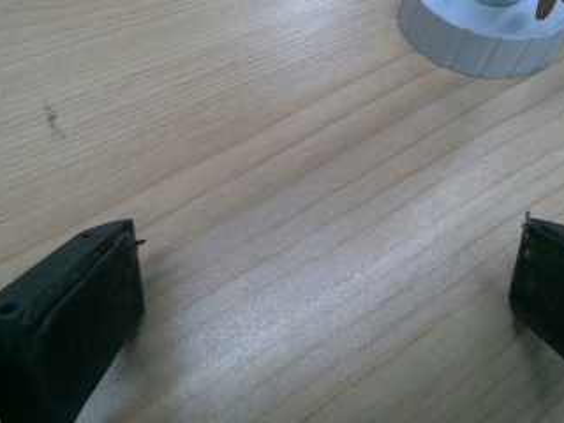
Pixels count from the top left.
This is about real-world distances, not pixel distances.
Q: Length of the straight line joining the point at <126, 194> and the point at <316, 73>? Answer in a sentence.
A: A string stretched from the point at <126, 194> to the point at <316, 73> would measure 73 millimetres.
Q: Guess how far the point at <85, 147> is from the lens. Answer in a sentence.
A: The camera's distance to the point at <85, 147> comes out to 117 millimetres.
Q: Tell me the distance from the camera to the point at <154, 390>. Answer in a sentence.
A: The range from the camera to the point at <154, 390> is 86 millimetres.
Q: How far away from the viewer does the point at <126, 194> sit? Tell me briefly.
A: The point at <126, 194> is at a depth of 109 millimetres.
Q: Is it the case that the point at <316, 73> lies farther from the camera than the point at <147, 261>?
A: yes
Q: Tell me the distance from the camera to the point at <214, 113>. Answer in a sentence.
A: From where the picture was taken, the point at <214, 113> is about 122 millimetres away.
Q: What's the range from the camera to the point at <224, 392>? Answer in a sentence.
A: The camera sees the point at <224, 392> at a depth of 86 millimetres.
